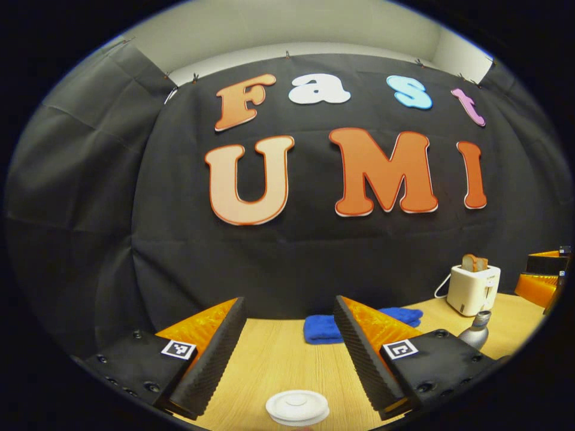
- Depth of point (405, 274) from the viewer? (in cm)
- 54.0cm
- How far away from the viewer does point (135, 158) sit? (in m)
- 0.581m
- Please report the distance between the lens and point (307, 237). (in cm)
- 59.4cm
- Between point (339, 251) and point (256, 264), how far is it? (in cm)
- 27.5cm
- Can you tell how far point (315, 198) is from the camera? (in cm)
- 58.9cm
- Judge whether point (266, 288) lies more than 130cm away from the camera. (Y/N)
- N
